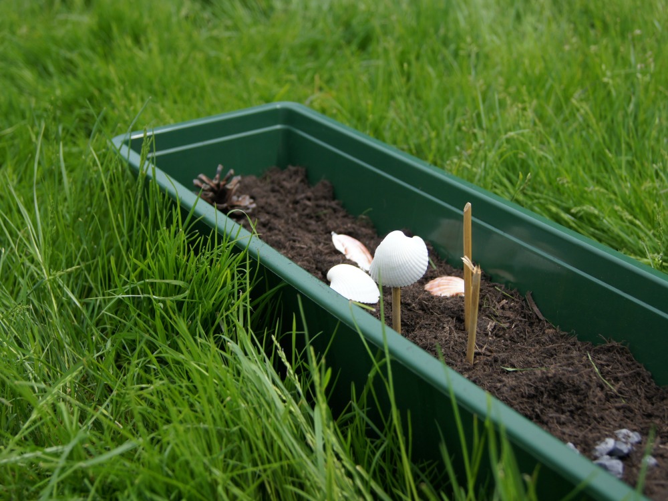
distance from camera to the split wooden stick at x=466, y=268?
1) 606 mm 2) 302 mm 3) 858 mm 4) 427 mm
3) 858 mm
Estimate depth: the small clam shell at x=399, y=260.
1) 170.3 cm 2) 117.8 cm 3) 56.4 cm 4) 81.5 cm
4) 81.5 cm
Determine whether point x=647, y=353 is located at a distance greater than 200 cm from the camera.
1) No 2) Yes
1) No
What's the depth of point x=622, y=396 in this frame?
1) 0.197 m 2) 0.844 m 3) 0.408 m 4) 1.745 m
2) 0.844 m
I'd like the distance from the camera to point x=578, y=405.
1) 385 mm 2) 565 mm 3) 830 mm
3) 830 mm
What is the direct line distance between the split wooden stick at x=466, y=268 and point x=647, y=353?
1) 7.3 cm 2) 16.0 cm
2) 16.0 cm
